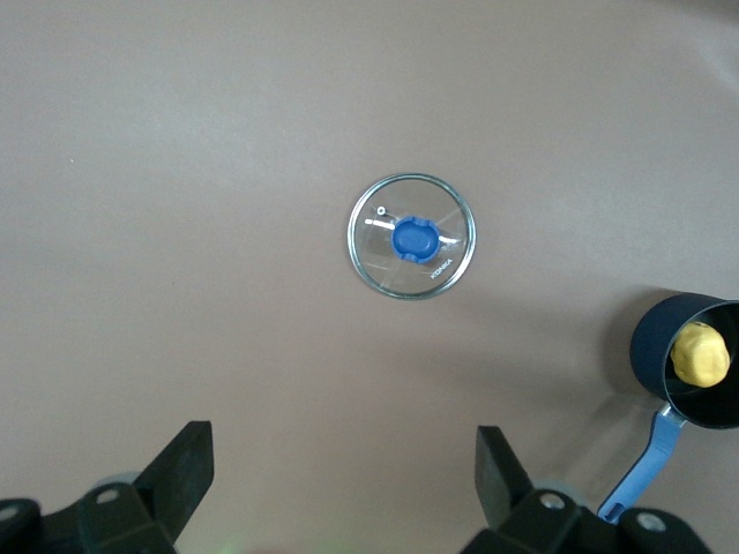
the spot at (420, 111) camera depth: 0.590 m.
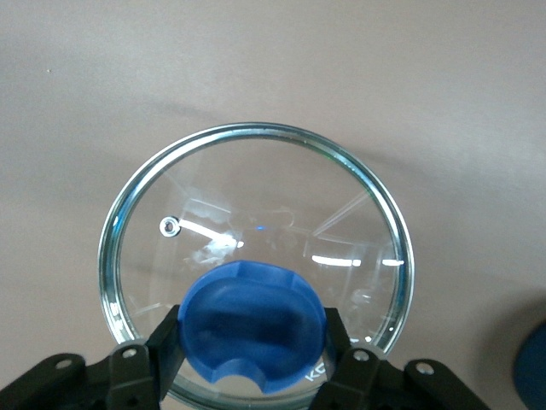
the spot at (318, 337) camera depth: 0.133 m.
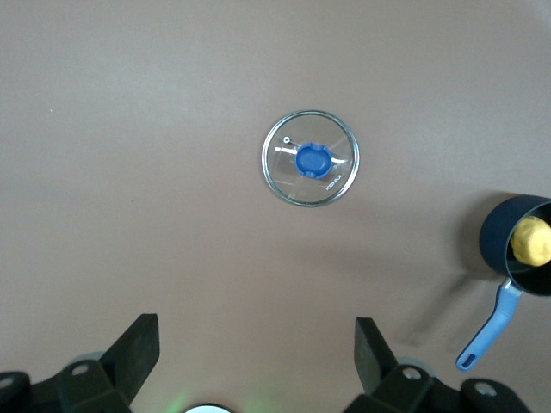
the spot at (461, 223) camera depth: 0.626 m.
